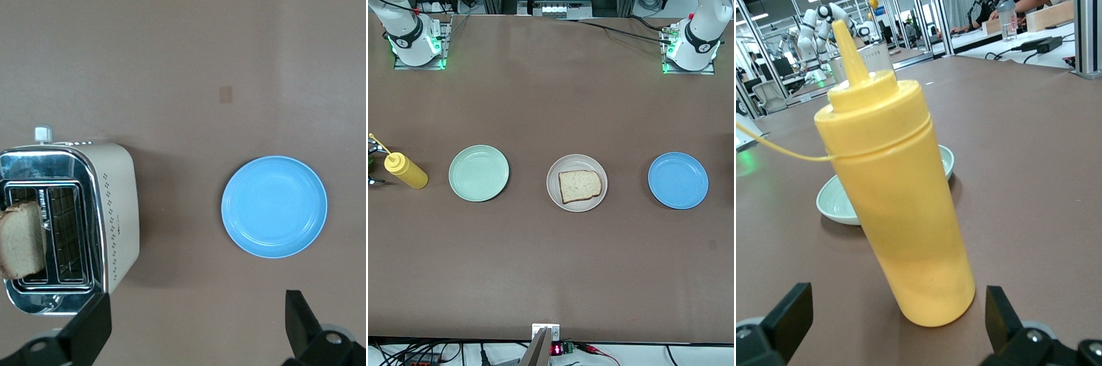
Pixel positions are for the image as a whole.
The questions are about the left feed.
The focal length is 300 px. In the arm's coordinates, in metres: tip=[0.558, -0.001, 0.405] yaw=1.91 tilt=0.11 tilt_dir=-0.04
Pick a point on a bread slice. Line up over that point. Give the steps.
Bread slice: pixel (14, 239)
Spot straight below the gripper: (222, 178)
Offset right in the picture ~ -0.266 m
Offset up in the picture ~ -0.042 m
Picture right, in the arm's axes = (cos(yaw), sin(yaw)) = (cos(1.91), sin(1.91)) = (-0.333, 0.943)
Picture up, in the arm's axes = (-sin(yaw), cos(yaw)) = (-0.943, -0.333)
Move = offset right * picture right + offset up * picture up = -0.266 * (-0.333, 0.943) + (-0.042) * (-0.943, -0.333) = (0.128, -0.237) m
Goal = tip + move = (0.558, -0.001) + (0.128, -0.237) = (0.686, -0.238) m
Length of the move = sqrt(0.128**2 + (-0.237)**2) = 0.269 m
Lined up already (within 0.02 m)? 0.269 >= 0.02, so no
